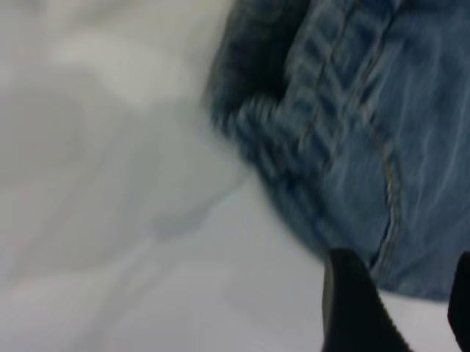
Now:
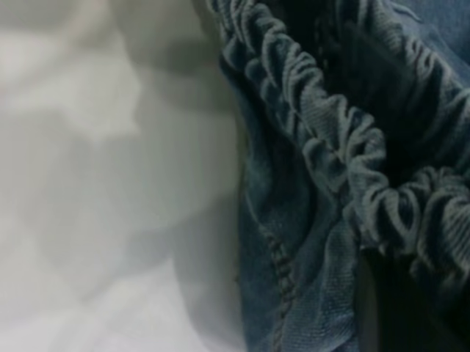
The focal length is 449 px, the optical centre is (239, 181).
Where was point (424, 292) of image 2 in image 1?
on the gripper
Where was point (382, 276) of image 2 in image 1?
on the gripper
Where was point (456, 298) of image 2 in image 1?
on the gripper
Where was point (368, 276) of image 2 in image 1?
on the gripper
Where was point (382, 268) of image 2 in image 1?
on the gripper
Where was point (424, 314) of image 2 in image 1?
on the gripper
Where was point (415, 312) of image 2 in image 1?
on the gripper
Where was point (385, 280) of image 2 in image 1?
on the gripper
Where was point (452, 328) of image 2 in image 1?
on the gripper
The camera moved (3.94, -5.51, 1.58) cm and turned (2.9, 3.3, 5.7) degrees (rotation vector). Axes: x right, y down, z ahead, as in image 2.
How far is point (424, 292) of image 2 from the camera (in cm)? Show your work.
In image 1: it moves with the camera, so can't triangulate
Depth ≈ 10.7 cm
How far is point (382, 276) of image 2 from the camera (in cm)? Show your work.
In image 1: it moves with the camera, so can't triangulate
Depth ≈ 10.8 cm
